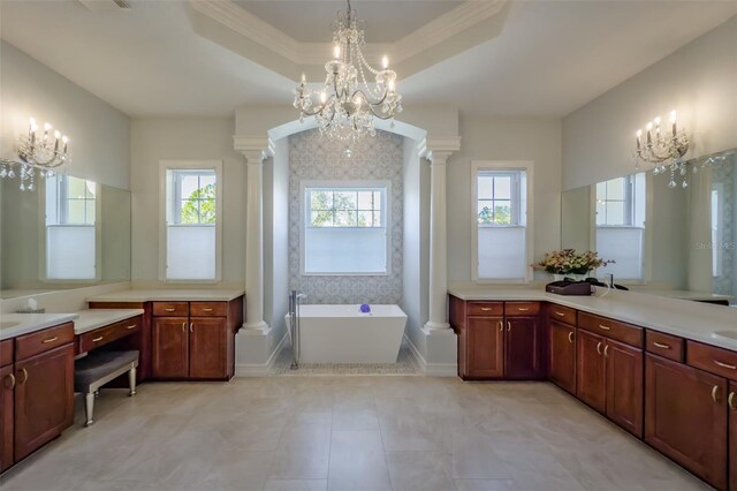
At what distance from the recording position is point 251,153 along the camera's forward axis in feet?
12.6

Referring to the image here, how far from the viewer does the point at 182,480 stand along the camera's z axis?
209 centimetres

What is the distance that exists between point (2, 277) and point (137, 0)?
7.38 feet

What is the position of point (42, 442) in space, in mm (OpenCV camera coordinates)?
(-2169, 1304, 2336)

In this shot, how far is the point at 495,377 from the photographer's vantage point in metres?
3.62

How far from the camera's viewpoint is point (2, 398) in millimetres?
2074

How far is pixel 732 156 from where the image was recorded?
7.82 feet

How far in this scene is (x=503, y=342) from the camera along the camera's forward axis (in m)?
3.61

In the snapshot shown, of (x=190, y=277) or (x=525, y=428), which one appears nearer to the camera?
(x=525, y=428)

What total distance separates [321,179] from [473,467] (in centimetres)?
405

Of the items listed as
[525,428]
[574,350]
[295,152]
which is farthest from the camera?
[295,152]

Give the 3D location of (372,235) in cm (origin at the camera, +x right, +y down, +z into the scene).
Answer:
(6, -15, 531)

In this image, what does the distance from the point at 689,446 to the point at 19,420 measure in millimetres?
4074

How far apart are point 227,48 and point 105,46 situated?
3.08 feet

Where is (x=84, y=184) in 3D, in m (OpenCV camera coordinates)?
(-2.77, -0.59, 3.43)

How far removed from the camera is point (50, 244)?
9.95ft

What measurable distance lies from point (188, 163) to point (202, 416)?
276 cm

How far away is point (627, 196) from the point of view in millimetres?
3260

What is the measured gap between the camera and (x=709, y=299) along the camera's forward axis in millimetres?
2549

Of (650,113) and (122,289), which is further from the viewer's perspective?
(122,289)

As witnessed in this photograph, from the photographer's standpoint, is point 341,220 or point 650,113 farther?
point 341,220

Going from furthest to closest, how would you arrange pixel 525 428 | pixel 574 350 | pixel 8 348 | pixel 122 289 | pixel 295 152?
1. pixel 295 152
2. pixel 122 289
3. pixel 574 350
4. pixel 525 428
5. pixel 8 348

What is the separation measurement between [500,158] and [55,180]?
4447 mm
